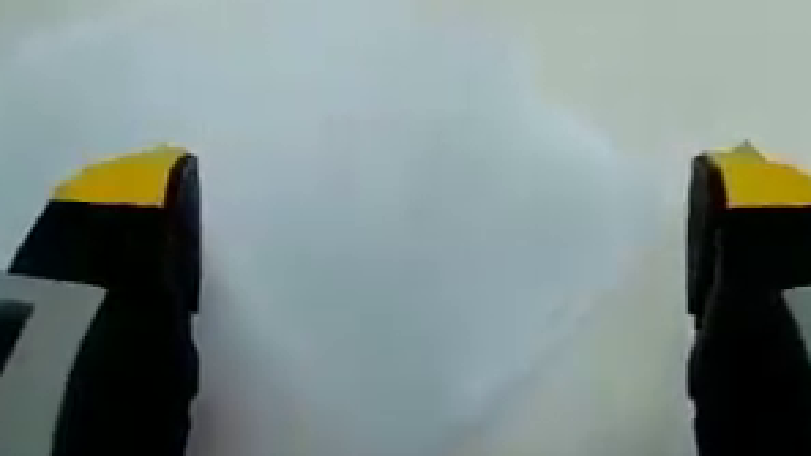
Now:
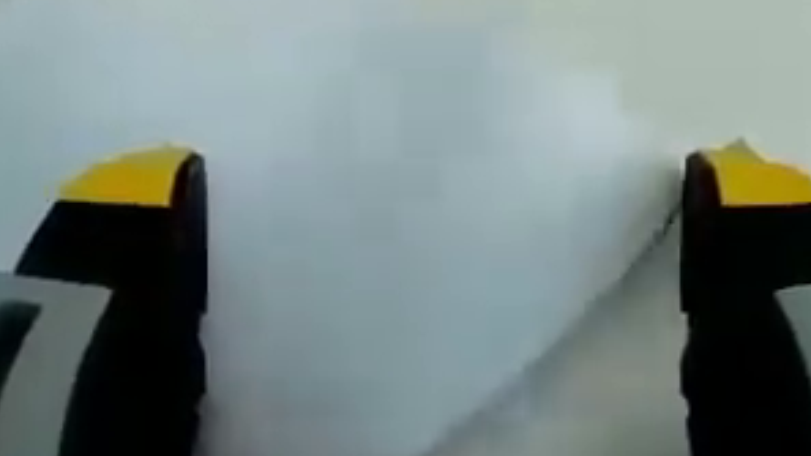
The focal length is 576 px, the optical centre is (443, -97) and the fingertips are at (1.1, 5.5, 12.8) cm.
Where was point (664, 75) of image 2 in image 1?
[670, 82]
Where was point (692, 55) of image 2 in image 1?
[696, 60]
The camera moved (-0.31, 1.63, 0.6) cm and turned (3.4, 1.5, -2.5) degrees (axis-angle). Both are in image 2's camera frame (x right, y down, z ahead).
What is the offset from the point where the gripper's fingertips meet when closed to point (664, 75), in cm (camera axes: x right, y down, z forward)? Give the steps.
Match in image 1: (670, 82)
Lens distortion: large, but it mostly cancels out here
With the camera's turn undone = (670, 82) rotated by (-3.4, -1.5, 2.5) degrees = (648, 128)
Shift in y = 128 - 75 = 53 px
Pixels from centre = 128 - (-97) = 225 px
Depth = (focal length · move down - pixels from centre · move ahead) / shift = (576 · 1.63 - 225 · 0.6) / 53 = (938.88 - 135) / 53 = 803.88 / 53 = 15.2 cm
Right of the camera ≈ 6.4 cm
Down from the camera ≈ 5.0 cm
Offset = (right, down, depth) - fingertips = (6.4, 5.0, 15.2) - (1.1, 5.5, 12.8) = (5.3, -0.5, 2.4) cm
Between the fingers? no
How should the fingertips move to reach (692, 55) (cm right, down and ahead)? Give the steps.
Match in image 1: (696, 60)
Lens distortion: large, but it mostly cancels out here
With the camera's turn undone = (696, 60) rotated by (-3.4, -1.5, 2.5) degrees = (675, 106)
Shift in y = 106 - 55 = 51 px
Pixels from centre = 106 - (-97) = 203 px
Depth = (focal length · move down - pixels from centre · move ahead) / shift = (576 · 1.63 - 203 · 0.6) / 51 = (938.88 - 121.8) / 51 = 817.08 / 51 = 16.0 cm
Right of the camera ≈ 7.6 cm
Down from the camera ≈ 4.7 cm
Offset = (right, down, depth) - fingertips = (7.6, 4.7, 16.0) - (1.1, 5.5, 12.8) = (6.5, -0.8, 3.2) cm
Between the fingers? no
